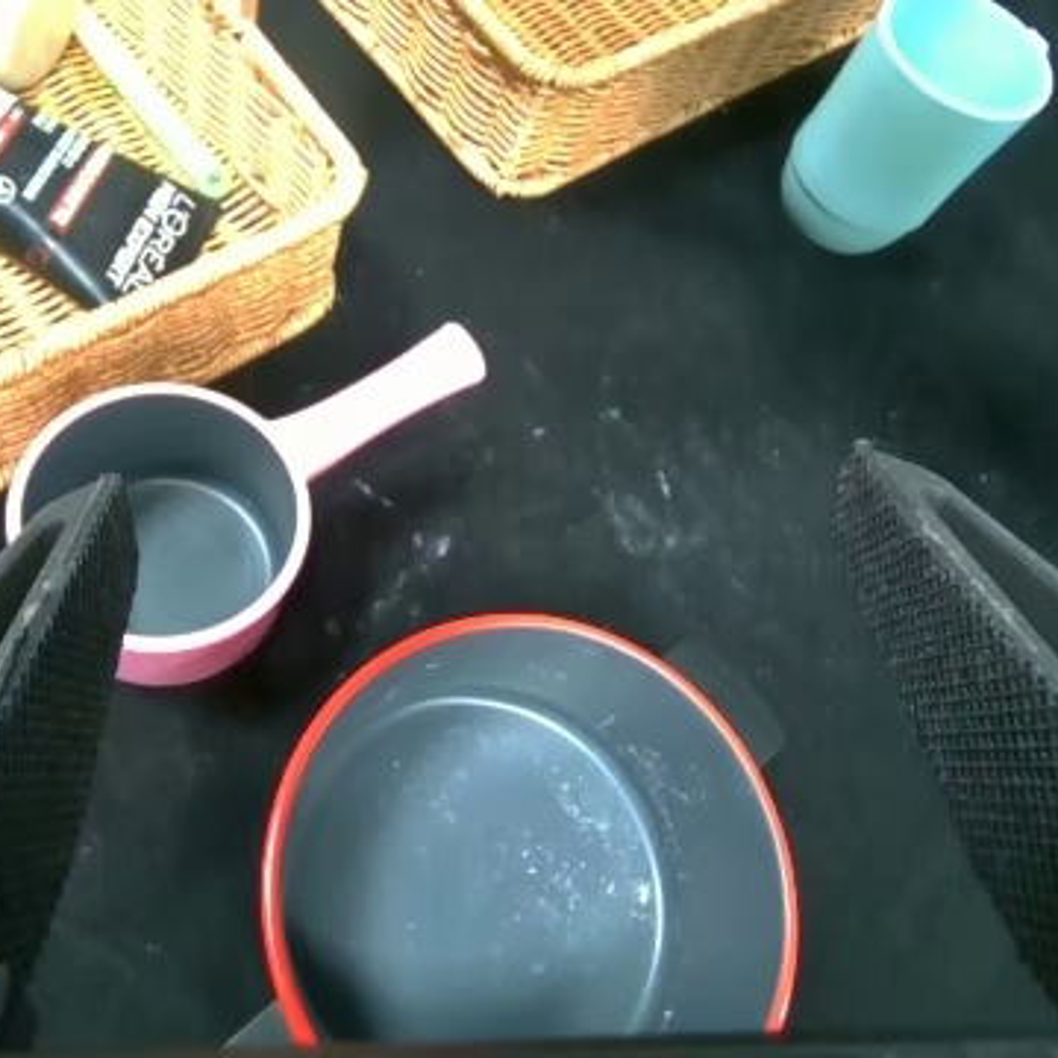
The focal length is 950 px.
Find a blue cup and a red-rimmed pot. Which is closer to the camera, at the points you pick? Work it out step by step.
Blue cup: at (965, 45), depth ~ 42.3 cm
Red-rimmed pot: at (527, 856), depth ~ 31.4 cm
Compare the depths: 31.4 < 42.3
Closer to the camera: red-rimmed pot
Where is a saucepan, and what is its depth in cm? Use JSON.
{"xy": [221, 465], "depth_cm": 32.8}
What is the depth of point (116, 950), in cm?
27.7
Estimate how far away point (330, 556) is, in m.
0.34
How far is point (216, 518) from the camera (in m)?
0.34
